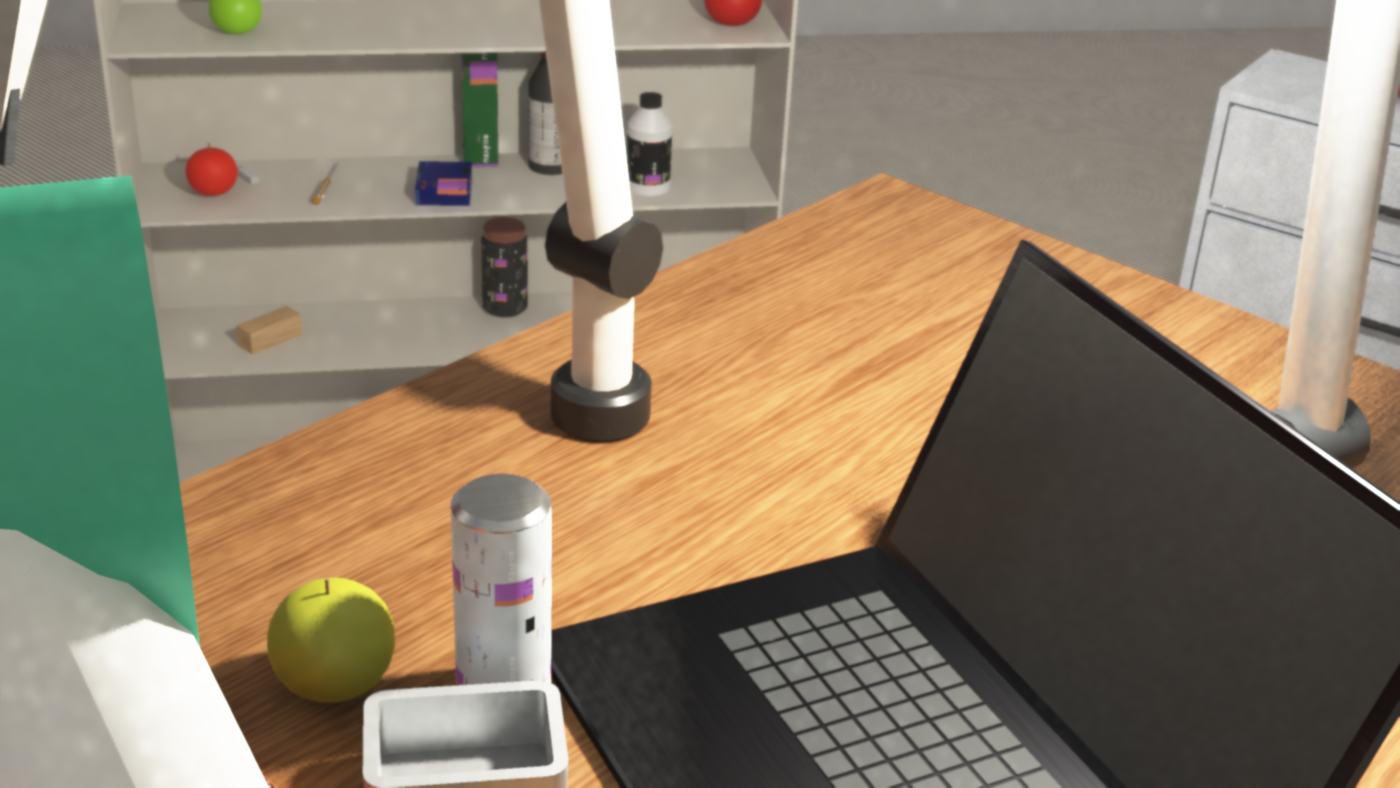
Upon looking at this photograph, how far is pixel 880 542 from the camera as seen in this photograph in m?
1.114

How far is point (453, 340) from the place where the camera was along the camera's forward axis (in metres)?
2.455

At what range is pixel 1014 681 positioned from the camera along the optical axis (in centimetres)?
100.2

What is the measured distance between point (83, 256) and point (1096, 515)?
28.80 inches

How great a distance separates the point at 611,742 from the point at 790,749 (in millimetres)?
97

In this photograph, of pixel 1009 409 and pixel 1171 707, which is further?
pixel 1009 409

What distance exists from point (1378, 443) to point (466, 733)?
2.354 feet

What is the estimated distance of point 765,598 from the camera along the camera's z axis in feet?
3.489

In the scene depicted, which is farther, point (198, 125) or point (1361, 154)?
point (198, 125)

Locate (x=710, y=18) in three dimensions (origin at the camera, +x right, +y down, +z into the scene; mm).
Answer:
(14, -497, 2322)

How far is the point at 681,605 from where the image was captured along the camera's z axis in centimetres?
105.4

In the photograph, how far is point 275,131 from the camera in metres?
2.391

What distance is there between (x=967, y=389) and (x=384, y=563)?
0.377 metres

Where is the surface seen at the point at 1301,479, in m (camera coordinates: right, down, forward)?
(0.295, 0.042, 0.860)

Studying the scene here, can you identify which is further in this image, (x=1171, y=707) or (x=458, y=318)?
(x=458, y=318)

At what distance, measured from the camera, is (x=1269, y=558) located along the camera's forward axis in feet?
2.852

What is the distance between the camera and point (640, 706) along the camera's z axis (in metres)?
0.974
